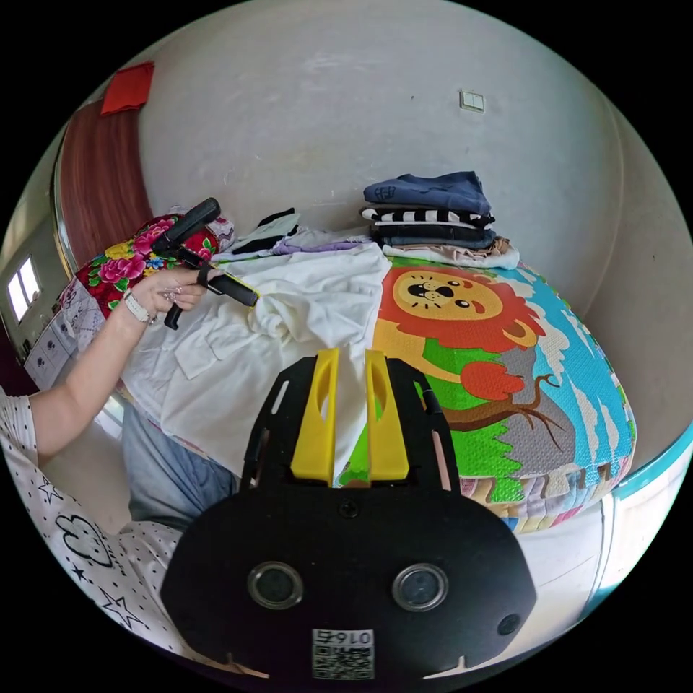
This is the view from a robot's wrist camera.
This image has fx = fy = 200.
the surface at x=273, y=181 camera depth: 79.8 centimetres
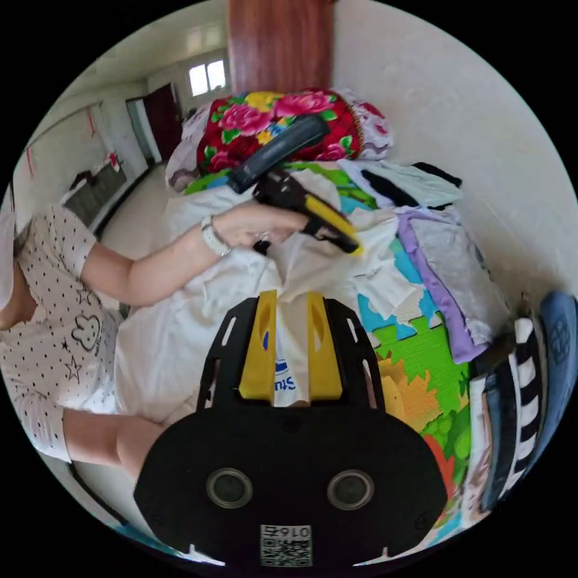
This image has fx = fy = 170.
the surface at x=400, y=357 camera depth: 23.1 centimetres
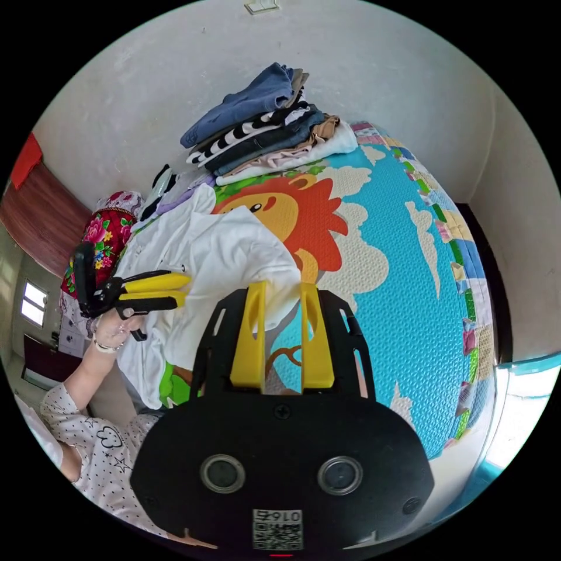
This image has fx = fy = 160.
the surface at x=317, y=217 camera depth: 28.6 centimetres
